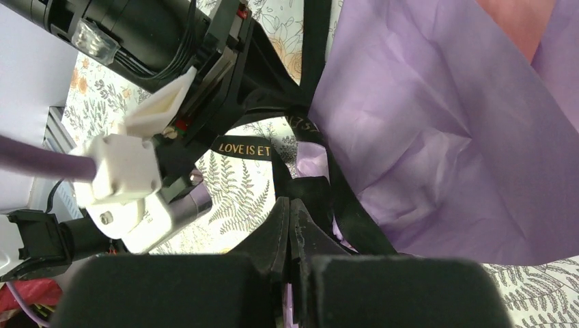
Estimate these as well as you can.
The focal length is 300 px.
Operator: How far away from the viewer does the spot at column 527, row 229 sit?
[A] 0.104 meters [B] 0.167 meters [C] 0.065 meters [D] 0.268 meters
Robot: [B] 0.167 meters
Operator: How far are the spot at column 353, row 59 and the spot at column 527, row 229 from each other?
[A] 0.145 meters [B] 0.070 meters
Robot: [A] 0.145 meters
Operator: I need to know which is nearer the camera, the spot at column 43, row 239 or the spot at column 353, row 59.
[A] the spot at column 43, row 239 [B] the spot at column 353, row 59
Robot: [B] the spot at column 353, row 59
